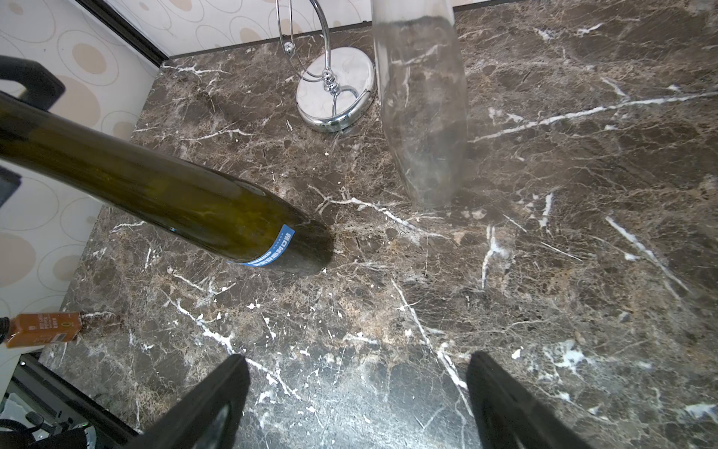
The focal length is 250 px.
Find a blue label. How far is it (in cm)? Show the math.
Pixel: (272, 249)
Edges: (253, 266), (293, 230)
Span in the image = sqrt((293 - 253)^2 + (266 - 230)^2) = 54 px
Real span: about 5.2 cm
Depth = focal length * real span / span in the image = 250 * 5.2 / 54 = 24.1 cm
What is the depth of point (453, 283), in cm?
30.0
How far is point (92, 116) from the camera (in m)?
0.60
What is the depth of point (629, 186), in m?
0.27
